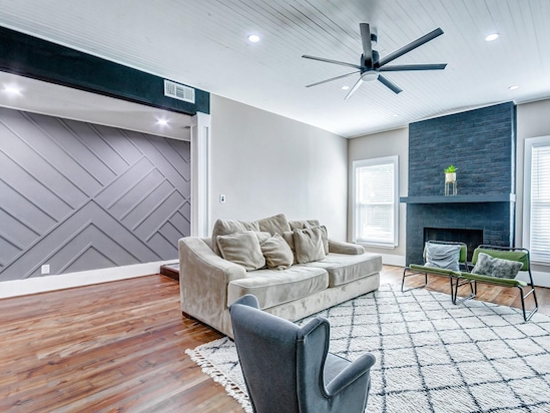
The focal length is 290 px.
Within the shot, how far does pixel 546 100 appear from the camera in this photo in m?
4.08

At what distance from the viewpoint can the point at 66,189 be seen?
458 centimetres

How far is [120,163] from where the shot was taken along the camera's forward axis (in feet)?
16.7

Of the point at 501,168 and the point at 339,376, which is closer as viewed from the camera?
the point at 339,376

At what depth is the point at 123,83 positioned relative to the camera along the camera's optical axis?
3.38 meters

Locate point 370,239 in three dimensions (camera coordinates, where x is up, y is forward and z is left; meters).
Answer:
(-0.70, 6.19, -2.06)

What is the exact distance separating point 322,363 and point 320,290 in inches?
78.9

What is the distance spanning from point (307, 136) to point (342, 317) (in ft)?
11.8

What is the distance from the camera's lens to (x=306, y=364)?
102 cm

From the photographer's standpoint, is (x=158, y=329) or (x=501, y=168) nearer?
(x=158, y=329)

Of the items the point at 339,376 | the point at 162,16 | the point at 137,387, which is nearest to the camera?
the point at 339,376

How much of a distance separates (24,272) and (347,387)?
4.75m

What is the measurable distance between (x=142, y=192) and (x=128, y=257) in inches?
43.8

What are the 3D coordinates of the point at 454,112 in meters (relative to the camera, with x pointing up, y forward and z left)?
(1.59, 4.83, -3.05)

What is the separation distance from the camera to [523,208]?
423 centimetres

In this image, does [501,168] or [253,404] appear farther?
[501,168]

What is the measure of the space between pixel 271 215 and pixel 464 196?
10.2 feet

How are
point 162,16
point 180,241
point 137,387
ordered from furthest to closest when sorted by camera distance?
1. point 180,241
2. point 162,16
3. point 137,387

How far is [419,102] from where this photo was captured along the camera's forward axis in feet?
14.5

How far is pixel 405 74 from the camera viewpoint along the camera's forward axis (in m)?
3.47

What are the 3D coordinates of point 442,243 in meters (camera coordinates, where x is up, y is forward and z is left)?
(-0.54, 4.22, -2.49)

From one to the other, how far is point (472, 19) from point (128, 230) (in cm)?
530

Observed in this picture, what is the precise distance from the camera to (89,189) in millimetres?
4779
